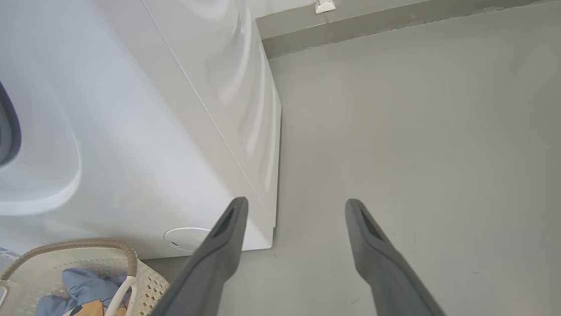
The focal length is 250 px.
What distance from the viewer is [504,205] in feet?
1.18

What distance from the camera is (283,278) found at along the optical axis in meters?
0.39

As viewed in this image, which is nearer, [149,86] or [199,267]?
[199,267]

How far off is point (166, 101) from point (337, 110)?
0.49 metres

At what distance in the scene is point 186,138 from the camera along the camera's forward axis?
0.22 meters

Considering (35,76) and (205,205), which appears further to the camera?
(205,205)

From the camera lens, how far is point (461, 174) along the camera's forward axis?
414 millimetres

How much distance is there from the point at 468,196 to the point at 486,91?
29.2 centimetres

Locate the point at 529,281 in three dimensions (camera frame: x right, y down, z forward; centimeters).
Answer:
(32.3, 16.0, 29.1)

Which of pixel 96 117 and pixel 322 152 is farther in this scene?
pixel 322 152

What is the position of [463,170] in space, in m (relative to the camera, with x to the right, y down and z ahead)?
(0.322, 0.022, 0.419)

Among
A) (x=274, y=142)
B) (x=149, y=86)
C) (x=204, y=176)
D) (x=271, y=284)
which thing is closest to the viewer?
(x=149, y=86)

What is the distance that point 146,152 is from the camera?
0.23 m

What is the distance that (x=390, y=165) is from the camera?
1.543 ft

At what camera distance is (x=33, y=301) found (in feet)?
1.33

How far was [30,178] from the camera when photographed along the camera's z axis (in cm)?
30.2

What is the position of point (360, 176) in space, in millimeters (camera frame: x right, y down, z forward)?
(155, 36, 475)

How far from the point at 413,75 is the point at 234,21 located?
1.583 ft

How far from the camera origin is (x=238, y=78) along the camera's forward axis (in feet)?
1.21

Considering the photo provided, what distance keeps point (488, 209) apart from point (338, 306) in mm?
275

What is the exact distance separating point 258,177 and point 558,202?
45.5 centimetres

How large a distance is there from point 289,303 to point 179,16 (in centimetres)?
38.7

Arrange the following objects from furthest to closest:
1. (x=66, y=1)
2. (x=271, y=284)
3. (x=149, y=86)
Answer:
1. (x=271, y=284)
2. (x=149, y=86)
3. (x=66, y=1)
